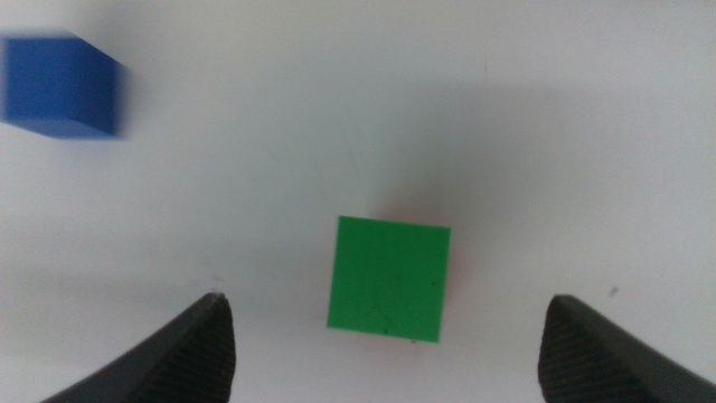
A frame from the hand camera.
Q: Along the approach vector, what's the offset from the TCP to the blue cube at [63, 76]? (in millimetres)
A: 202
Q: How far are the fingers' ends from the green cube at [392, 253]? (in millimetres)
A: 103
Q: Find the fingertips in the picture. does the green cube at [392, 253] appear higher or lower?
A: higher
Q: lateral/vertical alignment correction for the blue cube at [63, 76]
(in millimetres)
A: left by 180, then up by 36
